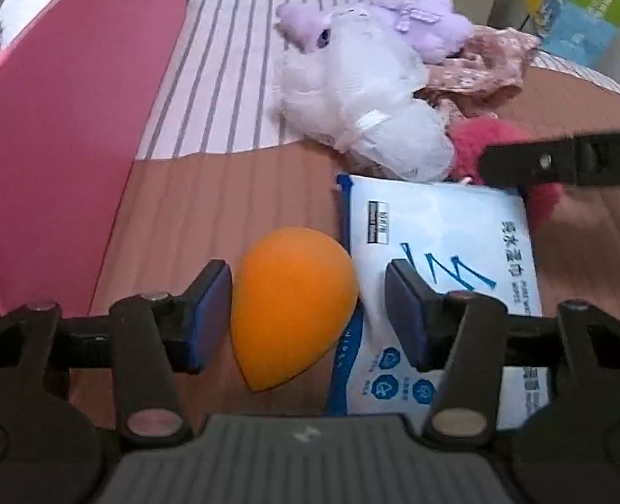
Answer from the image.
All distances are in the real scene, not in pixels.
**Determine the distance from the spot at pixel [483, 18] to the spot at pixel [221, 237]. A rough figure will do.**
1.10 m.

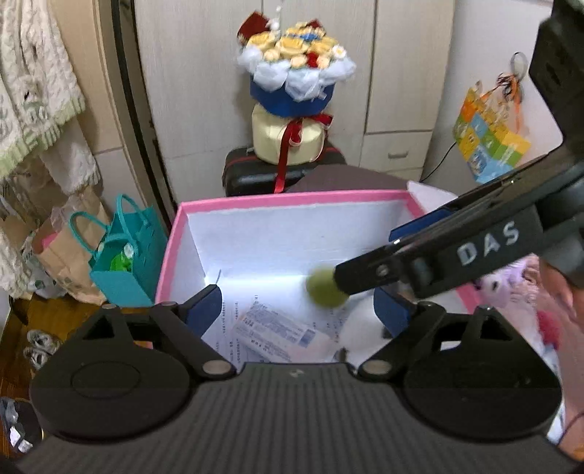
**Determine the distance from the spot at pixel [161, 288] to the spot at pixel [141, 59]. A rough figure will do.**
0.73 m.

